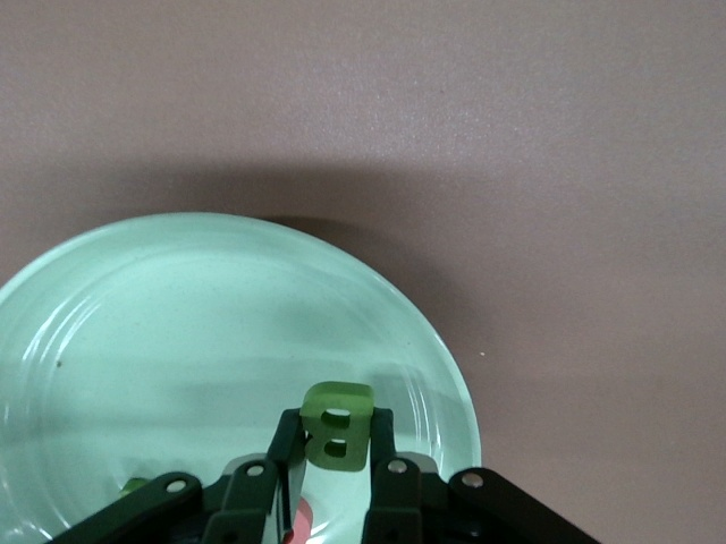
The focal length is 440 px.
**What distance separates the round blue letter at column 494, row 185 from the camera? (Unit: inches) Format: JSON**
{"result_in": null}

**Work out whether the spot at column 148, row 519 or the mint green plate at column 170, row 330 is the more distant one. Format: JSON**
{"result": "mint green plate at column 170, row 330"}

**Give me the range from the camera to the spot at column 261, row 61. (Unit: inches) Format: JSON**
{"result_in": 6.0}

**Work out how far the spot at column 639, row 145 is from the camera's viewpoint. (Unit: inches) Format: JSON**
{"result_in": 6.3}

